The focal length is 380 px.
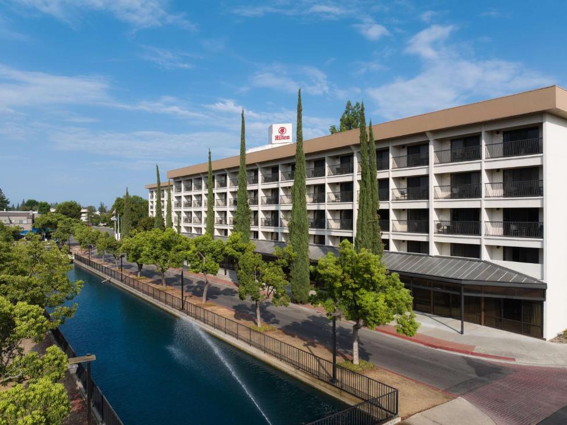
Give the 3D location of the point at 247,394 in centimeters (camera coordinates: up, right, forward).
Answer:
(-848, -169, 1761)

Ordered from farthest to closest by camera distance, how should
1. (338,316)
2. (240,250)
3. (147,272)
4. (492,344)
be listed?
(147,272) → (240,250) → (492,344) → (338,316)

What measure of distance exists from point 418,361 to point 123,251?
1485 inches

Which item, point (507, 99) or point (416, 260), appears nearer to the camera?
point (507, 99)

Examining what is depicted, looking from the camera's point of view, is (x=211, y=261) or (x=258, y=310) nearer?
(x=258, y=310)

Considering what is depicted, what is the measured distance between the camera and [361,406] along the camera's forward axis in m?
15.1

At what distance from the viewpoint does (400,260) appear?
1237 inches

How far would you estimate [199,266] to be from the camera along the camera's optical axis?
104 feet

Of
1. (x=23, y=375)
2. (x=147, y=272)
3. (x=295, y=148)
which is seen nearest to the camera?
(x=23, y=375)

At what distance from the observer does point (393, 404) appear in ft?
47.7

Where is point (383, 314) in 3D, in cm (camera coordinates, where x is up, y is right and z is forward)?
(-439, 430, 1630)

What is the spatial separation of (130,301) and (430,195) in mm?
29152

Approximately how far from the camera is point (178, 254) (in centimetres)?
3610

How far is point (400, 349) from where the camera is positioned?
22.4 m

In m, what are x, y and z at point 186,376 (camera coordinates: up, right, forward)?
(-8.66, -5.10, 19.85)

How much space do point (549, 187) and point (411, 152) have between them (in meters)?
11.1

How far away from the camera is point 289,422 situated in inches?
600

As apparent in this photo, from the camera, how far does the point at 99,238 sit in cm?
5938

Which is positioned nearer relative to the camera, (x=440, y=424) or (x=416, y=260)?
(x=440, y=424)

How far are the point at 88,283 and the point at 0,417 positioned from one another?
42943 millimetres

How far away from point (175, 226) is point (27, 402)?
62.1 meters

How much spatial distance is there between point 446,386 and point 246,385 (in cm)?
926

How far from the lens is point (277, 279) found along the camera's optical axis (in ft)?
79.2
